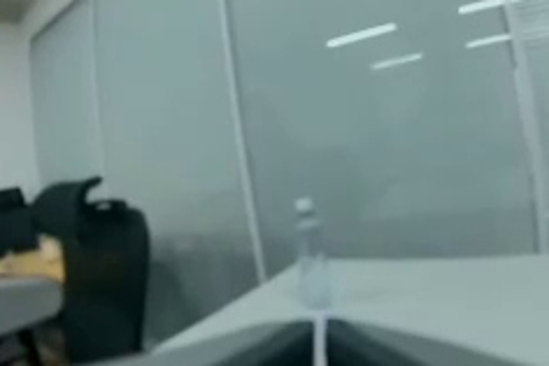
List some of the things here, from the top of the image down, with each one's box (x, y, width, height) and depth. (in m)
black office chair: [30, 177, 121, 187]; 0.776 m
clear plastic bottle: [295, 198, 38, 114]; 0.698 m

